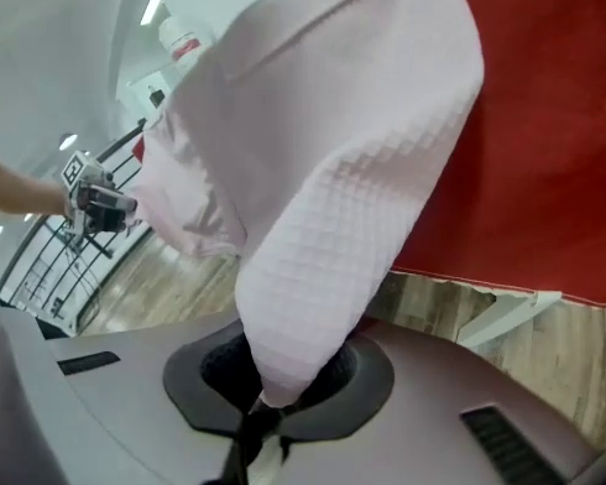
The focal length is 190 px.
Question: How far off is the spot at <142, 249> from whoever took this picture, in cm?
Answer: 159.7

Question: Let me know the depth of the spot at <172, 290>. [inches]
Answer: 42.9

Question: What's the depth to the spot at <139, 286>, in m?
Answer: 1.246

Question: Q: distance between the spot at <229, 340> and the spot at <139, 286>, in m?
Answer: 1.816

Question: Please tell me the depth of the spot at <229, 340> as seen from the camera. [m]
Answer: 0.069

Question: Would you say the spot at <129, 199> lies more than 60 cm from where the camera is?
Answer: No.

